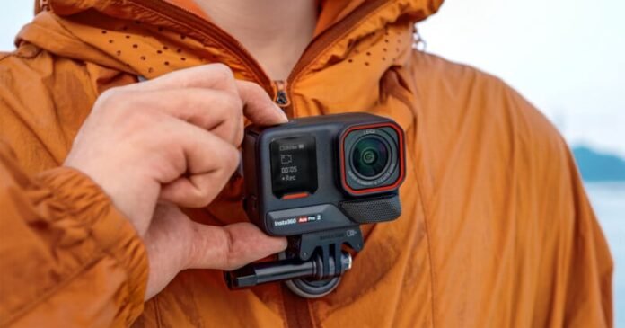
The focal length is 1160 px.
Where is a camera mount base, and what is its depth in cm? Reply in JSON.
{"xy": [305, 264], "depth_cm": 53.2}
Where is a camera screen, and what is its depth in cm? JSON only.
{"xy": [294, 165], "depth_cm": 52.3}
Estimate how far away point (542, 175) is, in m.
0.65
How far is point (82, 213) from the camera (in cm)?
45.6
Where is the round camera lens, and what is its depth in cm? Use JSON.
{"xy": [370, 156], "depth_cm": 53.0}
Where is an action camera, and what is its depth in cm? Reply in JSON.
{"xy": [319, 194], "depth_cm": 52.9}
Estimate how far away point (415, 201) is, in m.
0.60
